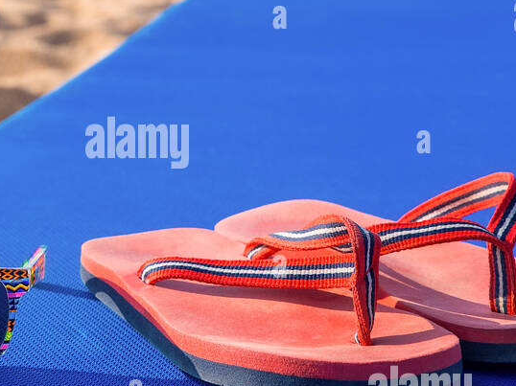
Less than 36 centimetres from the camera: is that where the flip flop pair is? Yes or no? no
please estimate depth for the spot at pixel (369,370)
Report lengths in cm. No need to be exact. about 70 centimetres
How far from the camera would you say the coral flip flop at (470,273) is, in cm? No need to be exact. about 80 centimetres
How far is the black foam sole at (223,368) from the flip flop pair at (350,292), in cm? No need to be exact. about 8 centimetres
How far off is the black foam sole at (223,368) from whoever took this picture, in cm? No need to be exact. about 72 centimetres
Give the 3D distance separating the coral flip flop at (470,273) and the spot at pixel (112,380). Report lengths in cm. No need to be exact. about 17 centimetres
